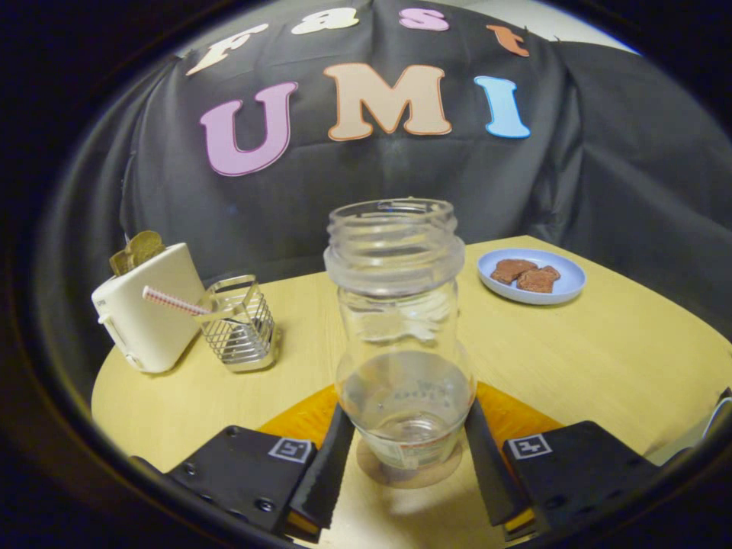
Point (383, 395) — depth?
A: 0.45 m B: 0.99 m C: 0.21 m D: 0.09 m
D
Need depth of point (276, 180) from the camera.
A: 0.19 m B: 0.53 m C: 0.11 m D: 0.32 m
B
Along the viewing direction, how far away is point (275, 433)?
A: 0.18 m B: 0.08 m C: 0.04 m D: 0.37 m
B
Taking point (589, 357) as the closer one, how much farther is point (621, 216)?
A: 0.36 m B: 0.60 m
A
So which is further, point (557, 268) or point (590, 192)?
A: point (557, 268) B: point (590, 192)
B
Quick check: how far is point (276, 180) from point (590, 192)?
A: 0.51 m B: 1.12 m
B
